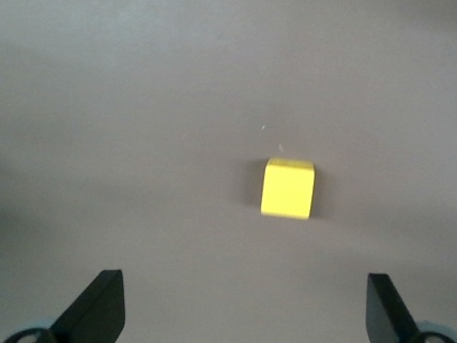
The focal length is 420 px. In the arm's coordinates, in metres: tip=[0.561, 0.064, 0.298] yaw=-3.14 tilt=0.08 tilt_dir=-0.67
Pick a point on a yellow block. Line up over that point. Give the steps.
Yellow block: at (289, 179)
Where the gripper would land: (280, 176)
Gap right in the image ~ 0.009 m
Gap up in the image ~ -0.003 m
Image right, in the arm's axes = (cos(yaw), sin(yaw)) = (cos(-3.14), sin(-3.14)) = (-1.000, -0.002)
Image up, in the arm's axes = (-sin(yaw), cos(yaw)) = (0.002, -1.000)
Move = gap right * image right + gap up * image up = 0.009 * (-1.000, -0.002) + (-0.003) * (0.002, -1.000) = (-0.009, 0.003) m
Goal = tip + move = (0.561, 0.064) + (-0.009, 0.003) = (0.552, 0.067) m
Length of the move = sqrt((-0.009)**2 + 0.003**2) = 0.009 m
Already lined up (within 0.02 m)? 0.009 < 0.02, so yes
